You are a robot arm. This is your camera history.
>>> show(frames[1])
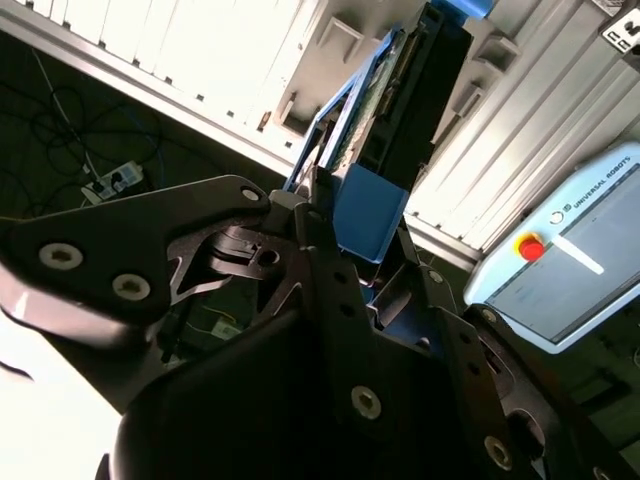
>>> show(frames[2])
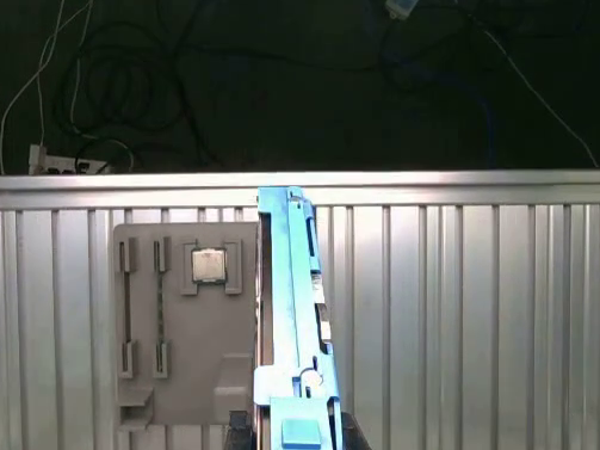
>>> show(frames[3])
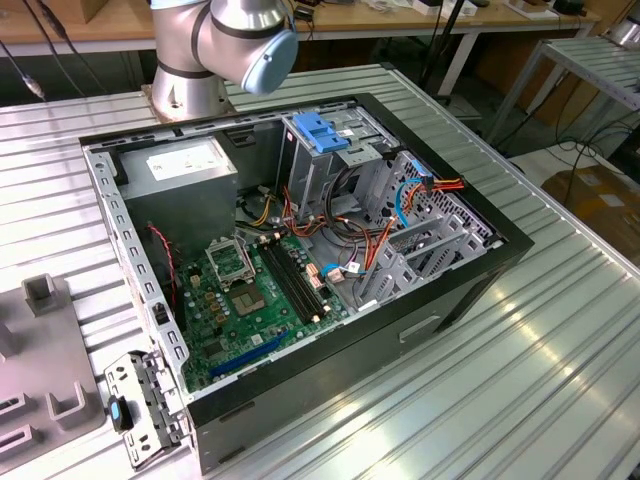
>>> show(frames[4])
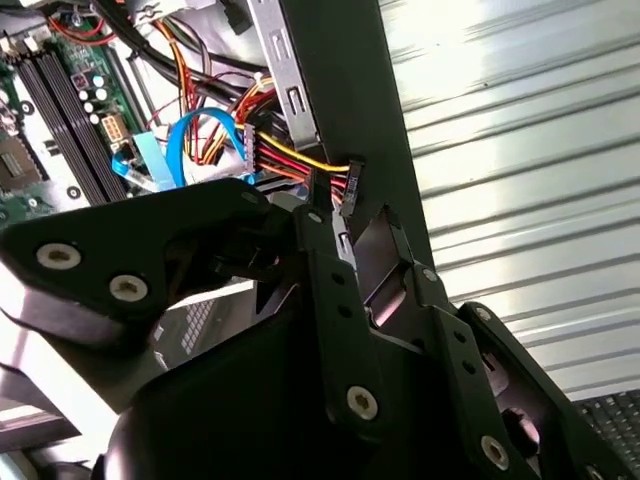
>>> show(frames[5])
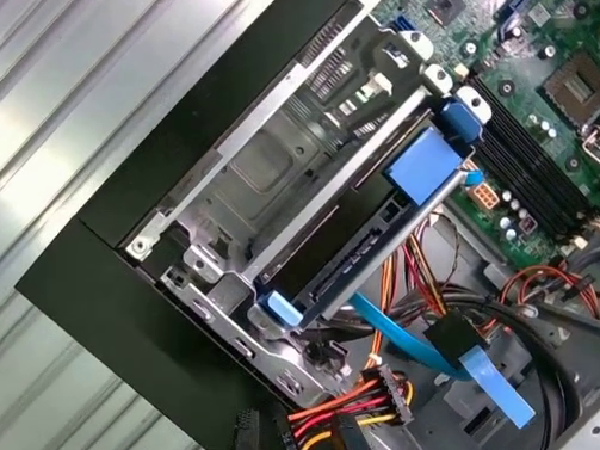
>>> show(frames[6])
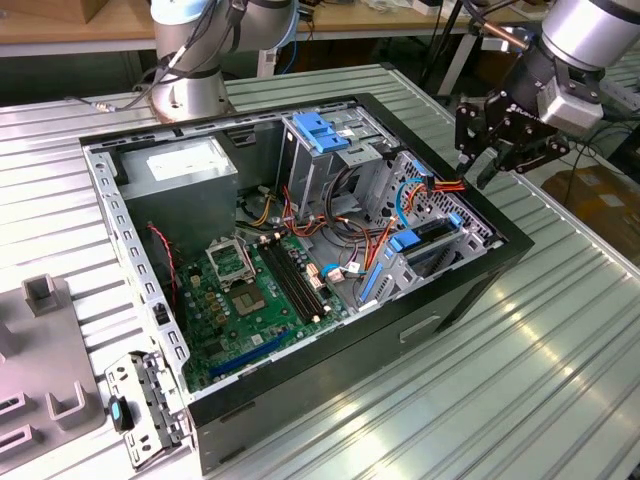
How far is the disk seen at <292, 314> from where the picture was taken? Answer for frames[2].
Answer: Roughly 16.0 centimetres
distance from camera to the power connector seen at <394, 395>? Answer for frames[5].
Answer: Roughly 18.8 centimetres
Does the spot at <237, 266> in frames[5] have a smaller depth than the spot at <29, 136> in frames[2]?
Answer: Yes
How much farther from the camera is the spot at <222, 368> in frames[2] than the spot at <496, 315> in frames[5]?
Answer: 17.6 centimetres
